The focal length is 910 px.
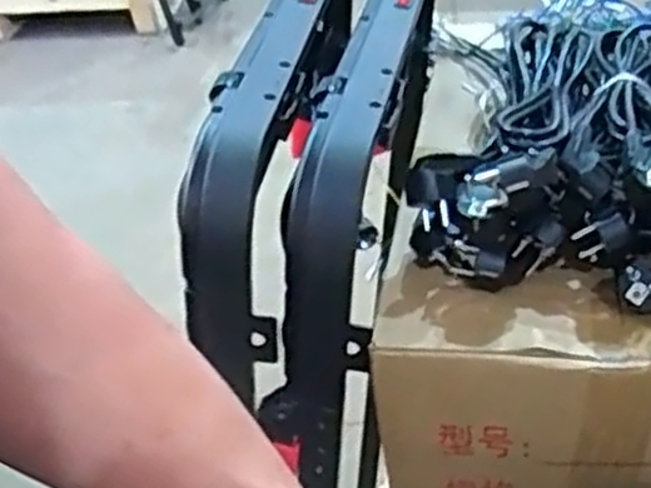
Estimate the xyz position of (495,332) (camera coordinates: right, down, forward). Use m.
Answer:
(0.115, 0.060, 0.602)

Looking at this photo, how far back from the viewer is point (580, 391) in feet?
1.862

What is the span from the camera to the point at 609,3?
950mm

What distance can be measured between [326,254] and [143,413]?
22.8cm

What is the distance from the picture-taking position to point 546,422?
58.9cm

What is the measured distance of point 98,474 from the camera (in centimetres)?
40.8

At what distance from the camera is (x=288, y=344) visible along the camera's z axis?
62.8 centimetres

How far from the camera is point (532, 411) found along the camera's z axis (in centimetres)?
58.6

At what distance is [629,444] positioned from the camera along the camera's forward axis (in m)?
0.590

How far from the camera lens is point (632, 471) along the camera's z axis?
1.972 feet

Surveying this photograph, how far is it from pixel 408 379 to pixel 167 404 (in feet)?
0.736

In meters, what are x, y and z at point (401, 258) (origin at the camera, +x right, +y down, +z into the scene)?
(0.057, 0.011, 0.666)

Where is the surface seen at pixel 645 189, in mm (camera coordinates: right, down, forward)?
(213, -37, 580)

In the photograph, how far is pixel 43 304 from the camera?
1.271ft

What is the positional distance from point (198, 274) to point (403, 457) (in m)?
0.186

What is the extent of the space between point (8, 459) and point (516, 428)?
1.046 ft
